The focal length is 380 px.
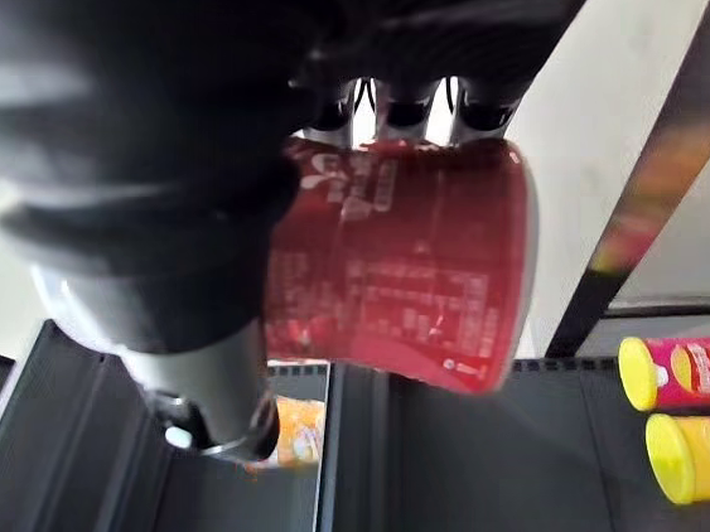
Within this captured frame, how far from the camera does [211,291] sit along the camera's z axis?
6.2 cm

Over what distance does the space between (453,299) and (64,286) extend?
0.076 m

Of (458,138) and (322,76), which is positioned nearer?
(322,76)

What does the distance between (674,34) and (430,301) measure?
25.0cm

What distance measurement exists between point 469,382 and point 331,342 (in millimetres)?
36

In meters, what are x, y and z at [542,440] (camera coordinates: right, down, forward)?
(0.260, 0.243, 0.546)

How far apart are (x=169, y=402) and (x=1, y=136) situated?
5.3 centimetres

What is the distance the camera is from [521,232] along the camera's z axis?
91 millimetres

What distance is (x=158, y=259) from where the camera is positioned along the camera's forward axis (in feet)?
0.174

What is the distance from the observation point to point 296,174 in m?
0.069

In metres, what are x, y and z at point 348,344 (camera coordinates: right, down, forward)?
(-0.002, 0.020, 0.096)

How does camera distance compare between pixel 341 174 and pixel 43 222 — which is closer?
pixel 43 222

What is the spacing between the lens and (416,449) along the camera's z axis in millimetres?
548

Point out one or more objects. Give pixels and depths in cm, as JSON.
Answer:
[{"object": "tub", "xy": [415, 270], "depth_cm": 9.1}]

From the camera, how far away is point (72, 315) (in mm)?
63

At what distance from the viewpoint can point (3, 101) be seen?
0.132 ft

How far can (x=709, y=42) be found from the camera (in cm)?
20.9

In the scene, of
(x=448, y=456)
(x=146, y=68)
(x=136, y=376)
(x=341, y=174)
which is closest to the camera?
(x=146, y=68)
